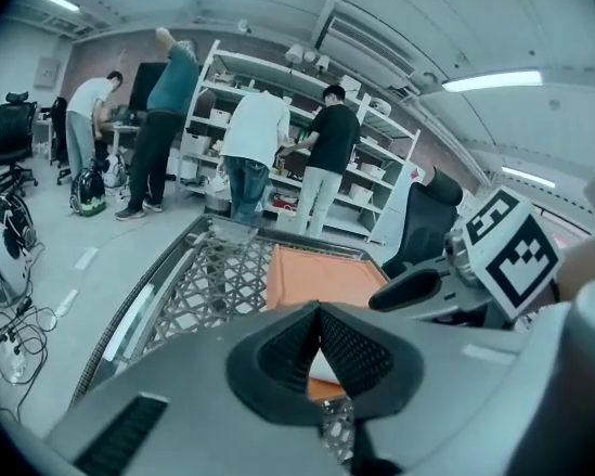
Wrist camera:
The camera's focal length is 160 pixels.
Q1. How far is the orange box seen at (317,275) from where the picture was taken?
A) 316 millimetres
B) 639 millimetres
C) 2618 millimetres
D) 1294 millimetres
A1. A

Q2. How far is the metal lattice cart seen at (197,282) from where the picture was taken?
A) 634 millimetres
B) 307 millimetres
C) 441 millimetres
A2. B

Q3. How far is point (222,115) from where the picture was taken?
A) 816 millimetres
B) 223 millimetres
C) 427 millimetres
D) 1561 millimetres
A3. D

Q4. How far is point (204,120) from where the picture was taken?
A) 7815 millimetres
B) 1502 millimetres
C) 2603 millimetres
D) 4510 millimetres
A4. B

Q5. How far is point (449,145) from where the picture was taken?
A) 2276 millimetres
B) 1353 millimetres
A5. A

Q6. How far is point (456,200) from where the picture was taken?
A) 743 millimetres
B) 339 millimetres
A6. A

